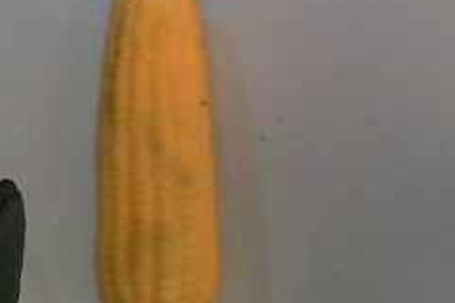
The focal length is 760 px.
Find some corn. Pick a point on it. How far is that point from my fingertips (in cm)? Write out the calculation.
Where the fingertips would meet: at (332, 214), depth ≈ 10.0 cm
Corn: at (158, 145), depth ≈ 30.5 cm
Forward = object depth - fingertip depth = 30.5 - 10.0 = 20.5 cm
Right of the fingertips ≈ -5.4 cm
Down from the fingertips ≈ 1.9 cm
Total distance = sqrt(forward^2 + right^2 + down^2) = sqrt(20.5^2 + (-5.4)^2 + 1.9^2) = 21.3 cm
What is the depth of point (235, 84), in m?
0.362
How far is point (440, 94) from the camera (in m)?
0.349
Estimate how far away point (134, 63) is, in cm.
32.0
